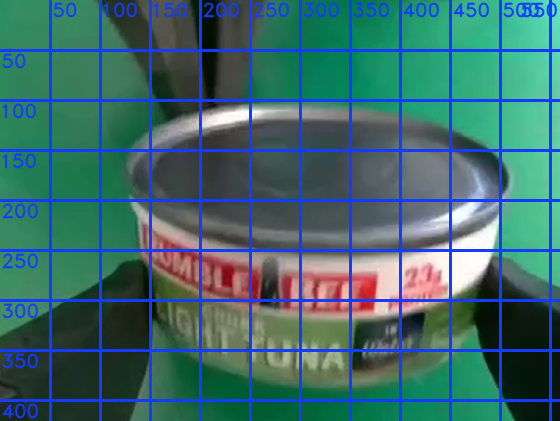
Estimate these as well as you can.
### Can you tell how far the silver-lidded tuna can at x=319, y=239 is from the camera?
8.3cm

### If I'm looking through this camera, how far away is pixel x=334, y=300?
8.7cm

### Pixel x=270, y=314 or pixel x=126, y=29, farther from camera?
pixel x=126, y=29

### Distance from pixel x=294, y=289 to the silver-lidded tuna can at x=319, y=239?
1.0cm

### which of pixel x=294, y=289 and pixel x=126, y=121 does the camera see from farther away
pixel x=126, y=121

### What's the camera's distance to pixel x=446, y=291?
9.4cm

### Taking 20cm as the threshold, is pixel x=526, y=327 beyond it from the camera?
no

